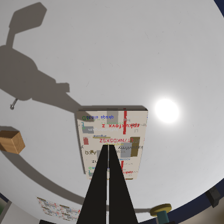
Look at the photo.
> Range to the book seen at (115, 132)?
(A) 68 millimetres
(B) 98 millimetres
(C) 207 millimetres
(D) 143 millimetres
C
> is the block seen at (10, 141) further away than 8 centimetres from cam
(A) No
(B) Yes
B
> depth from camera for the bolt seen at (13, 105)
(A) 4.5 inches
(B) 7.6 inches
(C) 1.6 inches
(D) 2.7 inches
B
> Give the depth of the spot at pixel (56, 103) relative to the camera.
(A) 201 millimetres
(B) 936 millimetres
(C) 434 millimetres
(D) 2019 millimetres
A
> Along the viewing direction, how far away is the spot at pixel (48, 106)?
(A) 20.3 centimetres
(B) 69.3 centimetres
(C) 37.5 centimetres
A
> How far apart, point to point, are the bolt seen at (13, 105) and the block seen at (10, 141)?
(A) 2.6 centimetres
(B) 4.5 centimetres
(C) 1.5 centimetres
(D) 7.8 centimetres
D
